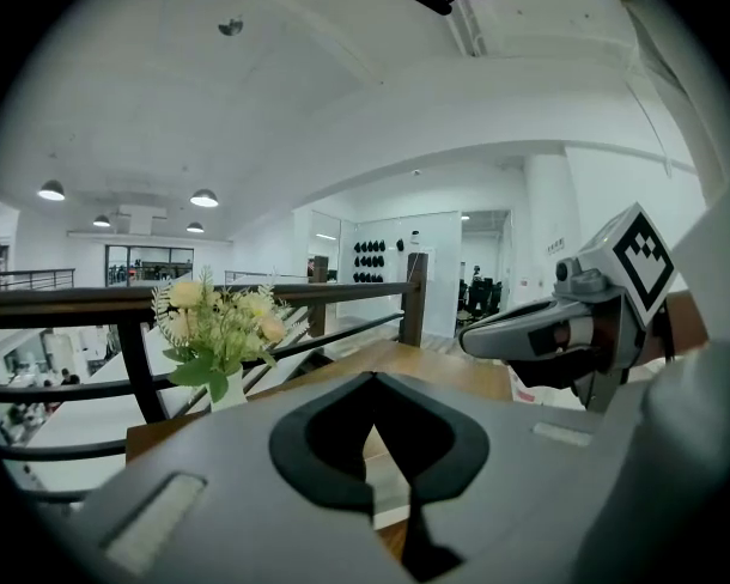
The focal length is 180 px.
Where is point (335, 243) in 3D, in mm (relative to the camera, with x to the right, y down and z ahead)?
(-676, -1116, 4038)

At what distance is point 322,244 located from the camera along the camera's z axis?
12.499 feet

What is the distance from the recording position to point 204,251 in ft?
14.220

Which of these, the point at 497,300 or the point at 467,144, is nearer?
the point at 467,144

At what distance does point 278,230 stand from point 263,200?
0.648m

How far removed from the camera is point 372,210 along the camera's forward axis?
150.36 inches

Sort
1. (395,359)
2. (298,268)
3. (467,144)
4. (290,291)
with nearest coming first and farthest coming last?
(290,291) → (395,359) → (467,144) → (298,268)

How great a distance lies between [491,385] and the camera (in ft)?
1.542

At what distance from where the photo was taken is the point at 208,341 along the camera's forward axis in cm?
14.9

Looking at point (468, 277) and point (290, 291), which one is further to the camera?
point (468, 277)

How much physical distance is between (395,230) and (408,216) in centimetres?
40.4

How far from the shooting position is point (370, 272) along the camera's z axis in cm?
403.0

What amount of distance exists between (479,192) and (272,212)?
3.735 metres

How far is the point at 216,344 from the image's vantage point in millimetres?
155

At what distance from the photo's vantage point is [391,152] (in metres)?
1.462

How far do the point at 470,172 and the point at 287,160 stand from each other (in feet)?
10.443

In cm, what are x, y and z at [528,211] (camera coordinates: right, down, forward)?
(262.7, -129.9, 214.5)

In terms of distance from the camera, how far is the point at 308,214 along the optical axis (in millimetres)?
3070

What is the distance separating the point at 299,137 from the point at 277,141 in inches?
21.80

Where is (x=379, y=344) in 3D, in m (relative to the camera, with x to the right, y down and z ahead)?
(0.071, 0.251, 0.846)

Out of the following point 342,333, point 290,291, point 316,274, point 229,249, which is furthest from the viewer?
point 229,249

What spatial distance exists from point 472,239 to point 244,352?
4.387 meters
